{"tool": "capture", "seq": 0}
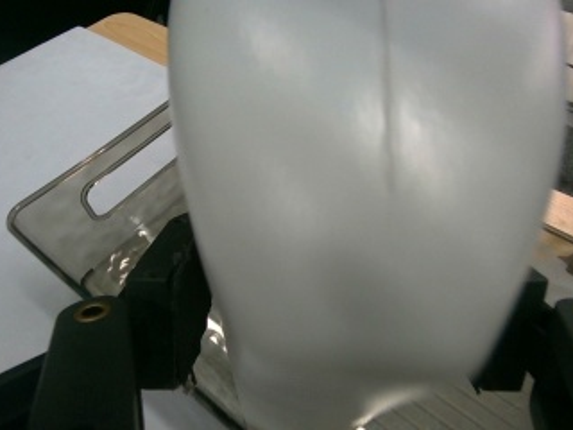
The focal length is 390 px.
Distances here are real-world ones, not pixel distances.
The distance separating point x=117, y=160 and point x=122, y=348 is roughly 18.1 centimeters.
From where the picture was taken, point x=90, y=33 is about 41.2 centimeters away.
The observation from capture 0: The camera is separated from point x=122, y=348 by 5.9 centimeters.
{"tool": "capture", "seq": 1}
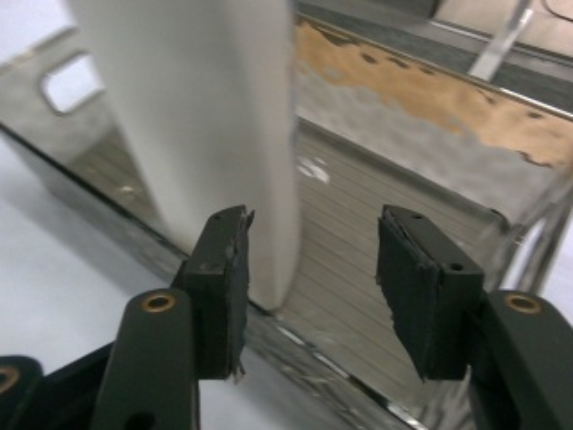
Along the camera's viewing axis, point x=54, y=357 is 19.3 centimeters out.
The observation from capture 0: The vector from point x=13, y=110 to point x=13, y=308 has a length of 20.0 centimeters.
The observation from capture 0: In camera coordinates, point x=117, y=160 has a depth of 21.7 centimeters.
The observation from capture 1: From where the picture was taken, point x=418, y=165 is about 24.7 centimeters away.
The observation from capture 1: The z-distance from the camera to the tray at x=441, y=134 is 22.0 centimeters.
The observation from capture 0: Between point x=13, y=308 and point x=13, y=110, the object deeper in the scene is point x=13, y=110.
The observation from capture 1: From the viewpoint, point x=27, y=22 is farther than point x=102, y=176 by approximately 11.0 centimeters.
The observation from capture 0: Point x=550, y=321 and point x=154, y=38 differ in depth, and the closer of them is point x=550, y=321.
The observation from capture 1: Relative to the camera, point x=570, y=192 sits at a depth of 15.2 centimeters.
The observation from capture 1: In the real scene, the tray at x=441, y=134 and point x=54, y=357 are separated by 23.6 centimeters, point to point.
